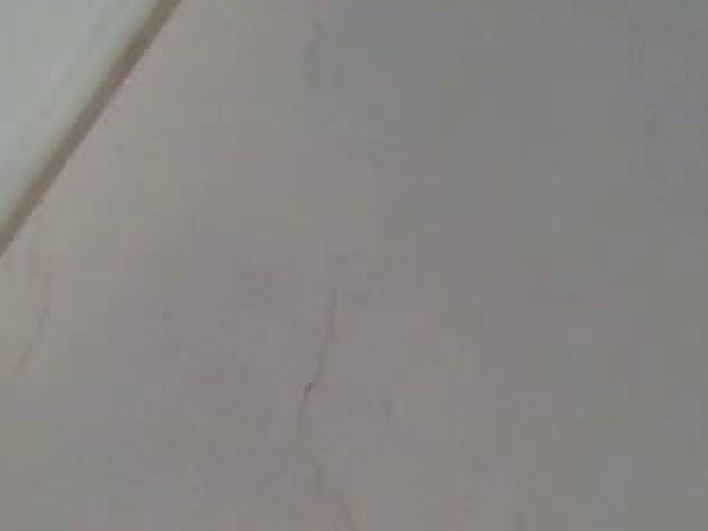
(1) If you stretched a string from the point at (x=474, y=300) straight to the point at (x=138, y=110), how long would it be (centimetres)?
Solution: 25 cm
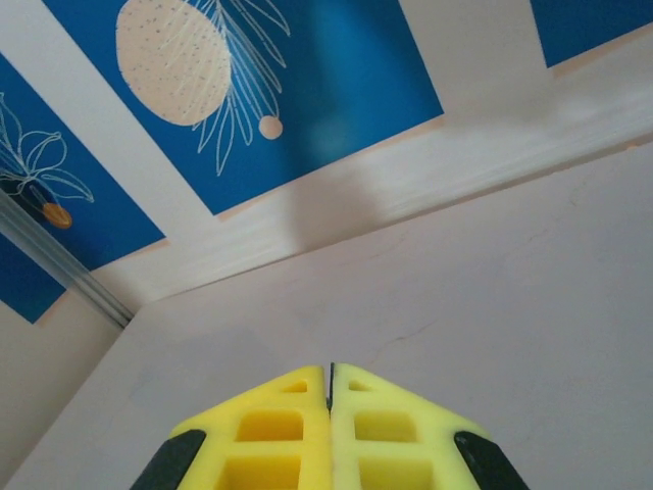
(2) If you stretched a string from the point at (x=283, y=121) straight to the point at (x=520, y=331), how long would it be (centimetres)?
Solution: 41 cm
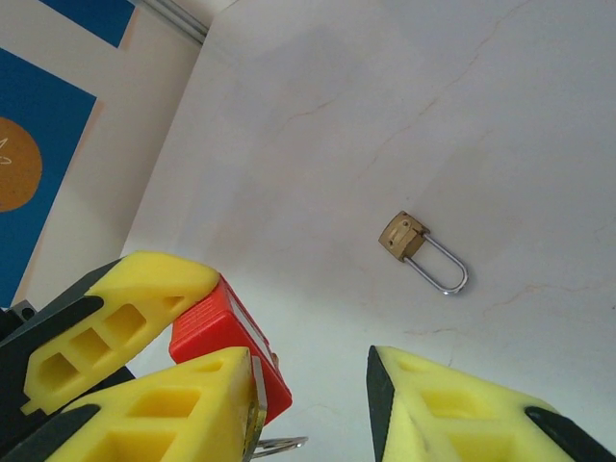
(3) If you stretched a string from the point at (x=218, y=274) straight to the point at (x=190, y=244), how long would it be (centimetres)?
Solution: 41 cm
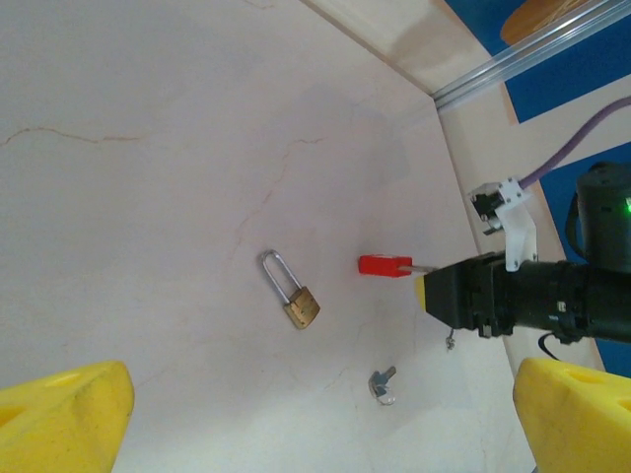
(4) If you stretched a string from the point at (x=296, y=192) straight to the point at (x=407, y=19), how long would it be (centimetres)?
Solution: 41 cm
